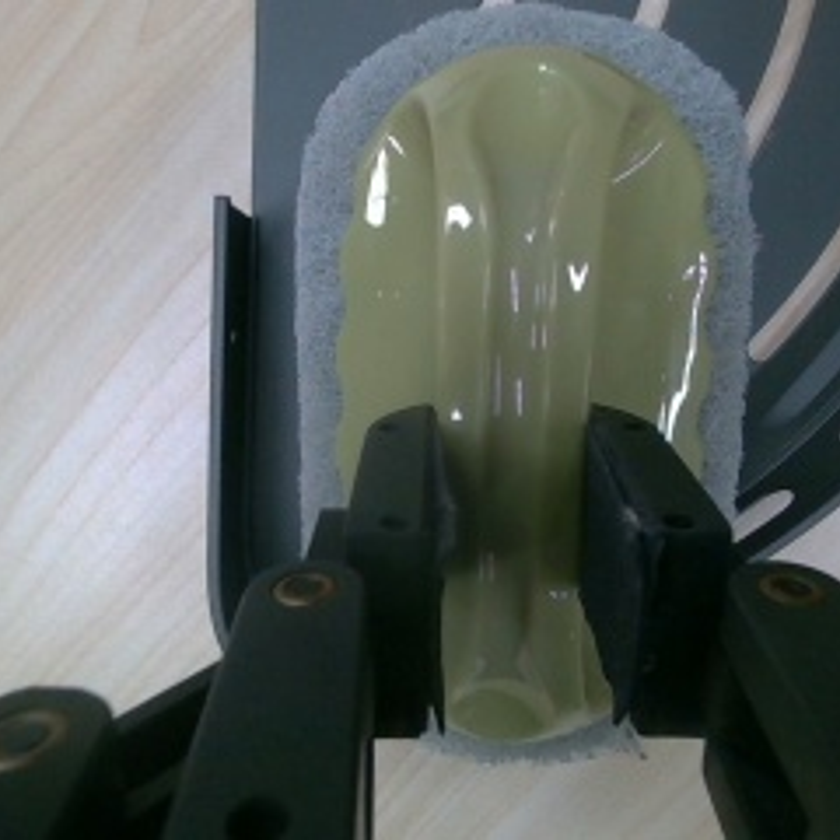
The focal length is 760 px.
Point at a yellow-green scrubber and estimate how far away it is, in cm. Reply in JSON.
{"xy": [523, 250], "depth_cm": 9.5}
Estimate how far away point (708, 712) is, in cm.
7.9
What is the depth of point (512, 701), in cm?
10.6
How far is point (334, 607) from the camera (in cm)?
6.8
